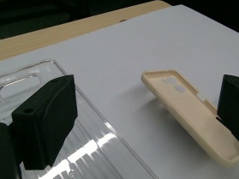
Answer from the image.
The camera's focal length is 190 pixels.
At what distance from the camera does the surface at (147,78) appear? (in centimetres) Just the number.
28.4
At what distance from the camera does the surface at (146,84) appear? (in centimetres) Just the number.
27.8
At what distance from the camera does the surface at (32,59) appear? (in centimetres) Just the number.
36.7
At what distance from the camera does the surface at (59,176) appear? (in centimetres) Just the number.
22.9
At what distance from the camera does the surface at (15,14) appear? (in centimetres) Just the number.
167.8
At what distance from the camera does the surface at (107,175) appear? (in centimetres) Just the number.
23.4
